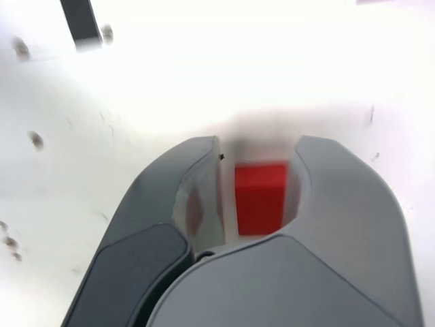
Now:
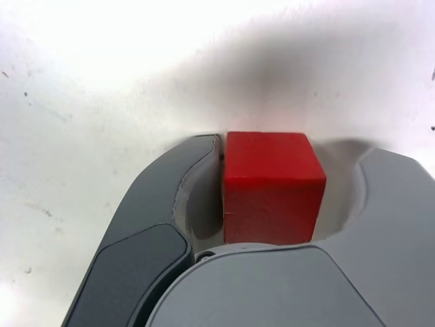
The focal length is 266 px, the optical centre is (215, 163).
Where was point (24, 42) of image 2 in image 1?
[119, 99]
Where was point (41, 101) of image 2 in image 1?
[120, 134]
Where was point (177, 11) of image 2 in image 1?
[213, 83]
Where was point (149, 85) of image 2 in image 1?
[192, 125]
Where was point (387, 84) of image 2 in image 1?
[341, 127]
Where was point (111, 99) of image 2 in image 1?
[166, 134]
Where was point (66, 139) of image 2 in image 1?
[131, 160]
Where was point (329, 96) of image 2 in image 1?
[306, 134]
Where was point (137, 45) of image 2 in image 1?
[188, 102]
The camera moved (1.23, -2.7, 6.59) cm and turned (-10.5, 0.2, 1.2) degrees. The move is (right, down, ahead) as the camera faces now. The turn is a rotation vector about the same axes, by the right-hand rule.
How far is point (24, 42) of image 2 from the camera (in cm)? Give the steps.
Same point in image 1: (119, 99)
Lens distortion: small
With the camera's turn undone = (119, 99) rotated by (10.5, -0.2, -1.2) degrees = (110, 47)
Shift in x = 110 − 24 = 86 px
Pixels from centre = 110 − 215 = -105 px
Depth = (focal length × move right − pixels from centre × move ahead) / shift = (266 × 1.23 − (-105) × 6.59) / 86 = (327.18 − (-691.95)) / 86 = 1019.13 / 86 = 11.9 cm
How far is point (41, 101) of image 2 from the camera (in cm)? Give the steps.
Same point in image 1: (120, 134)
Lens distortion: small
With the camera's turn undone = (120, 134) rotated by (10.5, -0.2, -1.2) degrees = (114, 85)
Shift in x = 114 − 41 = 73 px
Pixels from centre = 114 − 215 = -101 px
Depth = (focal length × move right − pixels from centre × move ahead) / shift = (266 × 1.23 − (-101) × 6.59) / 73 = (327.18 − (-665.59)) / 73 = 992.77 / 73 = 13.6 cm
